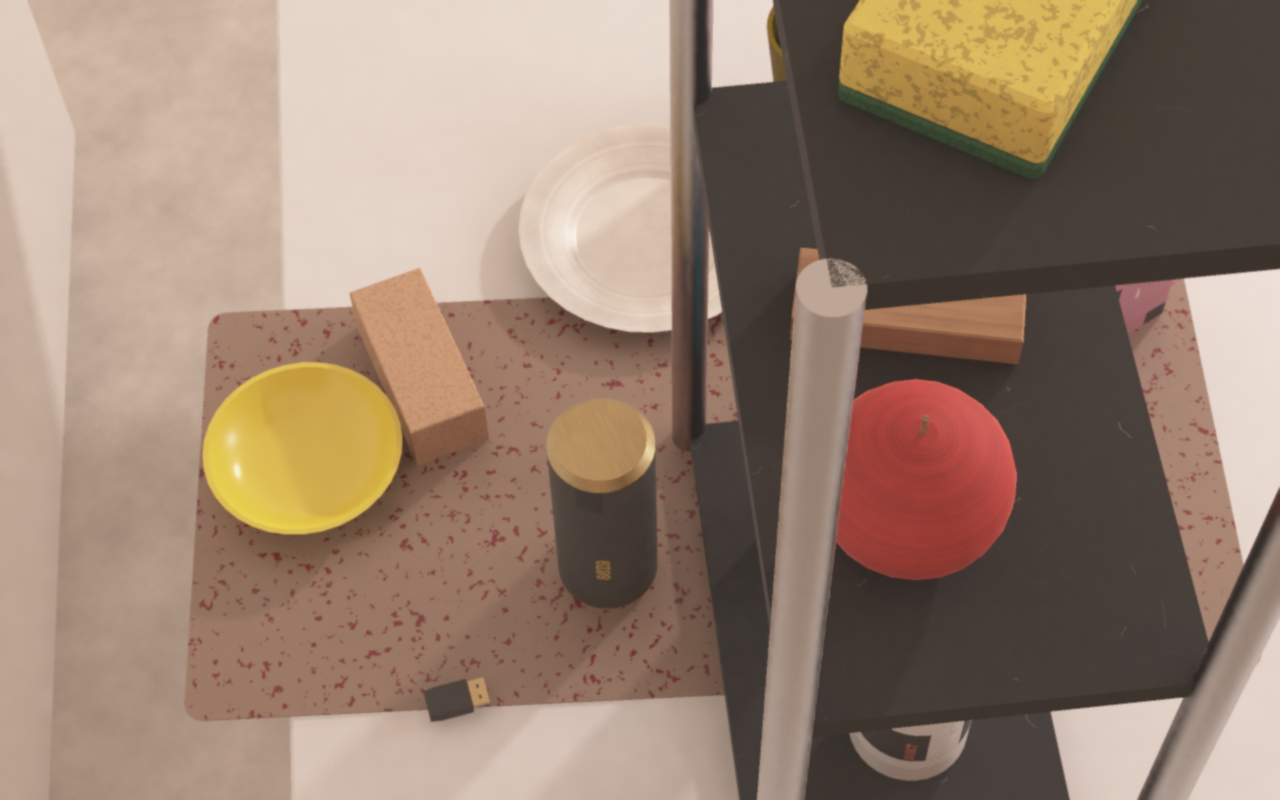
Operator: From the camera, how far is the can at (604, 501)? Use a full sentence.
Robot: The can at (604, 501) appears at a camera distance of 1.10 metres.
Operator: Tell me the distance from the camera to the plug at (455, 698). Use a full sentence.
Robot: The camera is separated from the plug at (455, 698) by 1.17 metres.
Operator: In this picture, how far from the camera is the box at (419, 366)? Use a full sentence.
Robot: The box at (419, 366) lies at roughly 1.25 metres from the camera.
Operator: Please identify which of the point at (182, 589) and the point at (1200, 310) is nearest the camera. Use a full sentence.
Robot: Comparing how far the point at (182, 589) and the point at (1200, 310) are from the camera, the nearer is the point at (1200, 310).
